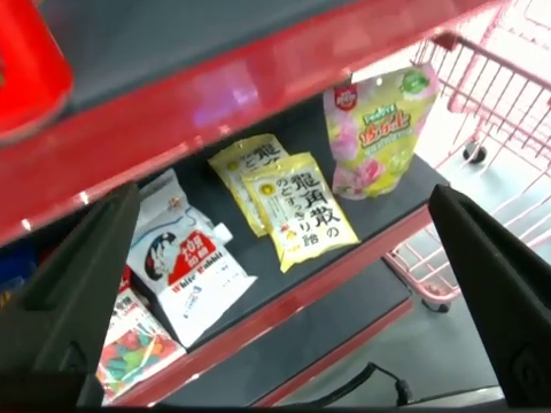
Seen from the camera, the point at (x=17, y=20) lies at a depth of 14 cm.
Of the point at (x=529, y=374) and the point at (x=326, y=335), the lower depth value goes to the point at (x=529, y=374).
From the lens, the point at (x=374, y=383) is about 93 cm away.
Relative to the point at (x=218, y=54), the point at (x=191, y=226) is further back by 36 cm.
